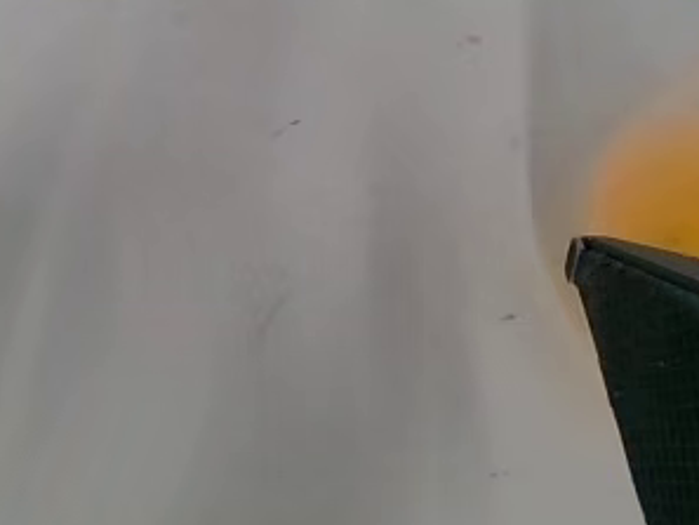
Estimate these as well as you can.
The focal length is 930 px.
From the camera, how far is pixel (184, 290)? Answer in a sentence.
The range from the camera to pixel (184, 290) is 7.2 inches.
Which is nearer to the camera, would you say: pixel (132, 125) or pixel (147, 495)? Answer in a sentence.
Between pixel (132, 125) and pixel (147, 495), the lens is nearest to pixel (147, 495).
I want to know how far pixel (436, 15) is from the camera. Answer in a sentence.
The picture puts pixel (436, 15) at a depth of 10.0 inches.
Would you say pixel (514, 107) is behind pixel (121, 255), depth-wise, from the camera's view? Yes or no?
Yes.
